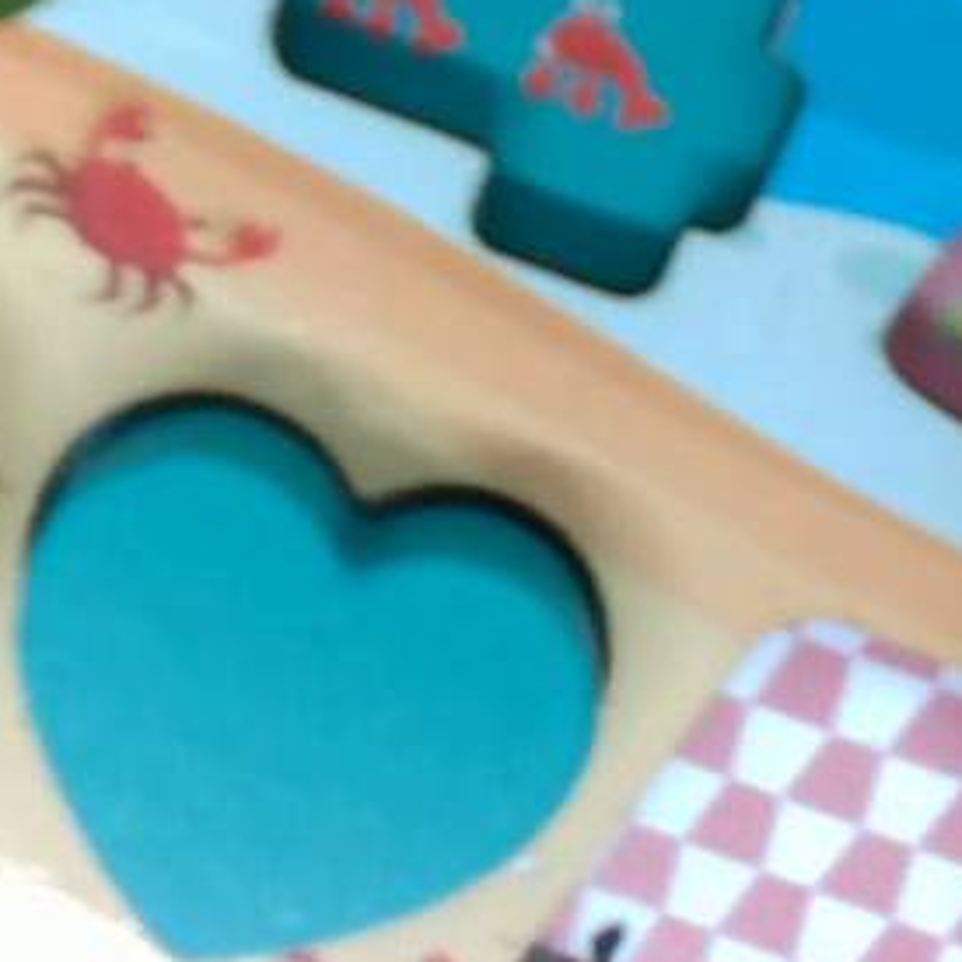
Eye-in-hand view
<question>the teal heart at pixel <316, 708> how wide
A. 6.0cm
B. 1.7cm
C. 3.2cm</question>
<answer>C</answer>
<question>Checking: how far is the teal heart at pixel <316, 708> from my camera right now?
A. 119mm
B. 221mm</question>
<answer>A</answer>
